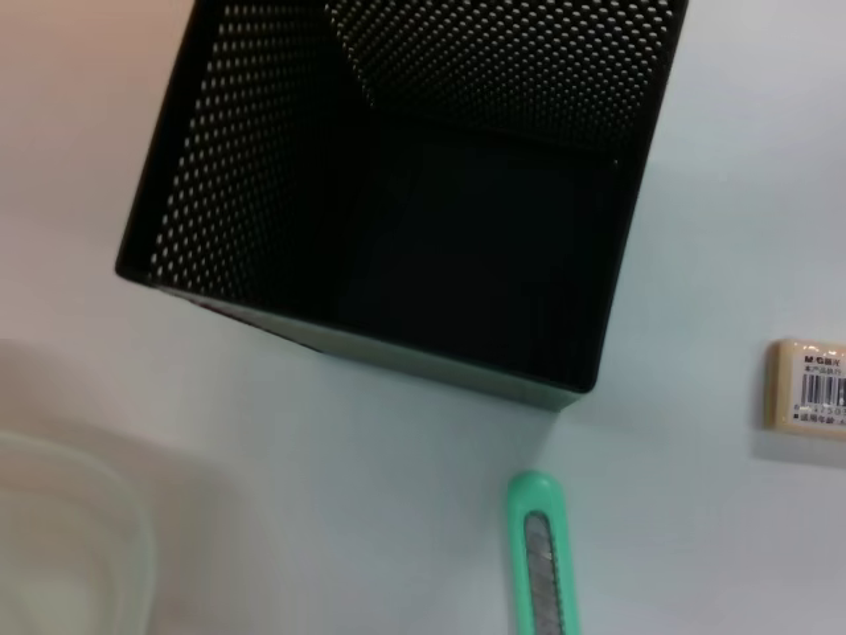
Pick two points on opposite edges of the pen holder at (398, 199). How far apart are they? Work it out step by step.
Real size ~ 7.5 cm
Edge pixels: (166, 95), (633, 209)
Size in the image = sqrt((633 - 166)**2 + (209 - 95)**2) = 481 px
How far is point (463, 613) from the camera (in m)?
0.215
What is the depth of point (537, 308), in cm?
22.2
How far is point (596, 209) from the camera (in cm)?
22.2
